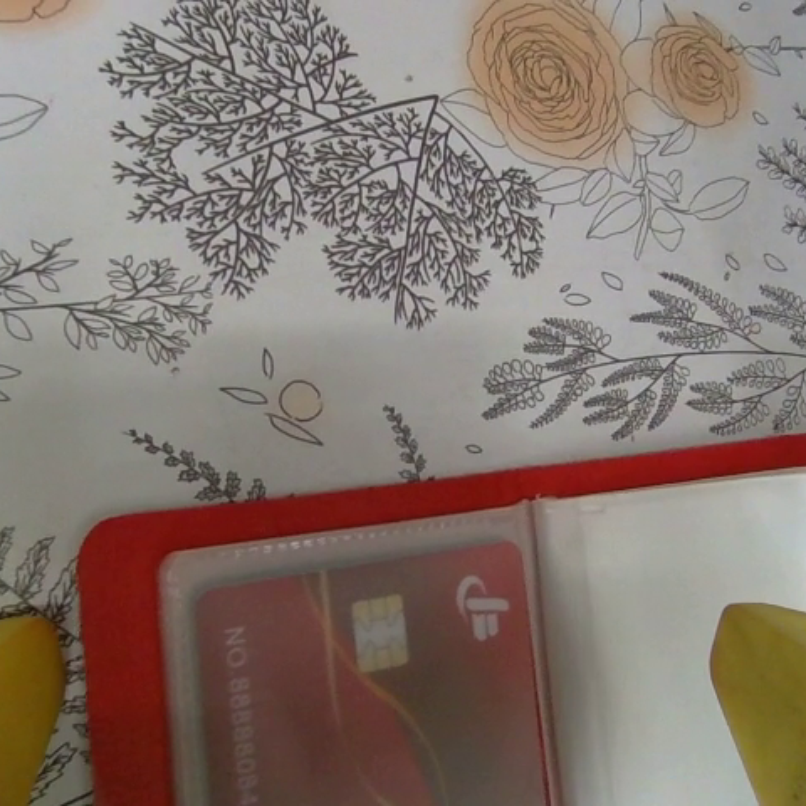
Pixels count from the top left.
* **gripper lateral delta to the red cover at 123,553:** Left 0.040 m
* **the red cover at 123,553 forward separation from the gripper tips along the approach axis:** 0.010 m
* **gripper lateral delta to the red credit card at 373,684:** Left 0.002 m
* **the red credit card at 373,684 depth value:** 0.101 m
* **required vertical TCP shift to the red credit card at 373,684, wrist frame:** Down 0.011 m
